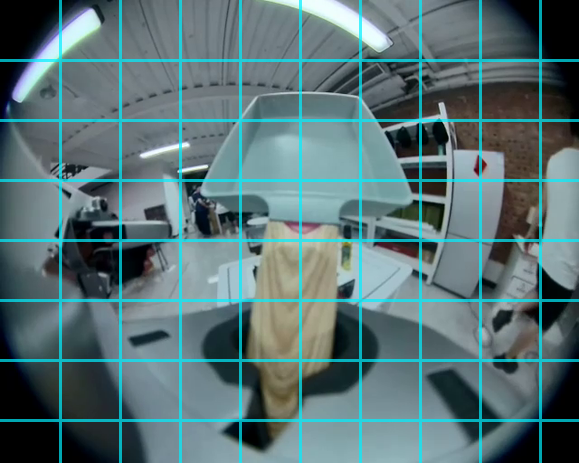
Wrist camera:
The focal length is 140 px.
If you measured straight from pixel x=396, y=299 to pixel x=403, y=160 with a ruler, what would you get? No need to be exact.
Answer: 1.6 metres
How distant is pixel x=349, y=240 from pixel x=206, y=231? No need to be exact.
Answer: 4.5 metres
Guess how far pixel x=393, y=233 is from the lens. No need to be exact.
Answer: 2.1 metres
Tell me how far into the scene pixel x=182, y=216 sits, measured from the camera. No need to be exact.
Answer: 5.1 metres
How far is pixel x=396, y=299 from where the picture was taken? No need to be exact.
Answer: 1.2 metres
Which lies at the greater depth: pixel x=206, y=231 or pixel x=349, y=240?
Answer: Pixel x=206, y=231
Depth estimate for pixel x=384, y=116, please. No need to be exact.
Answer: 1.6 metres
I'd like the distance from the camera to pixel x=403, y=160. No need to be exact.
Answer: 1.3 metres
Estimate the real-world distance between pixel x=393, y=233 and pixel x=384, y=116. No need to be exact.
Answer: 2.0 metres
